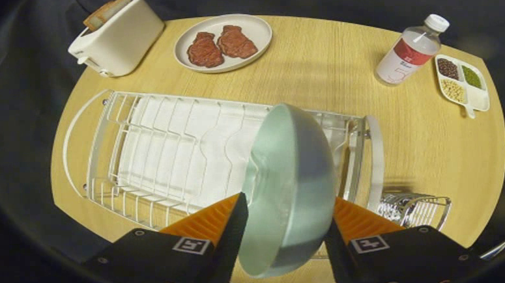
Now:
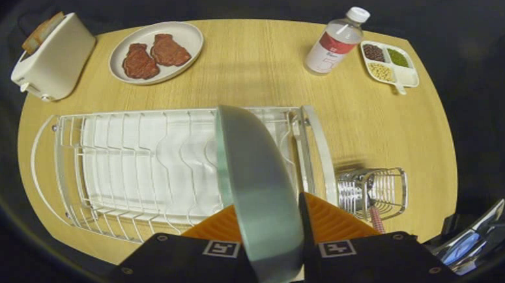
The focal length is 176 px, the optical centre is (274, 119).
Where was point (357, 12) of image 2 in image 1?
[436, 19]
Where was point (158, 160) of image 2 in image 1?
[200, 149]
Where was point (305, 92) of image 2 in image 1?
[371, 102]
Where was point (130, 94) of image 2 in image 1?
[190, 80]
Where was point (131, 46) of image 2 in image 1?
[199, 34]
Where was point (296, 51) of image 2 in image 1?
[368, 57]
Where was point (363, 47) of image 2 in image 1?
[438, 61]
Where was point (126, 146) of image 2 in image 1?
[172, 130]
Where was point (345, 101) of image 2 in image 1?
[412, 119]
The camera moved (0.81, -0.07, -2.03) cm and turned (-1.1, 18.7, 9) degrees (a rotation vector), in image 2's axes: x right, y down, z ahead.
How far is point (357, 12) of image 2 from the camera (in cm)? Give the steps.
Match in image 1: (436, 19)
Lens distortion: too large to triangulate
Estimated depth ~ 23.5 cm
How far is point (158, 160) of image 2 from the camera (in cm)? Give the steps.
Match in image 1: (200, 149)
Lens distortion: too large to triangulate
Estimated depth ~ 24.1 cm
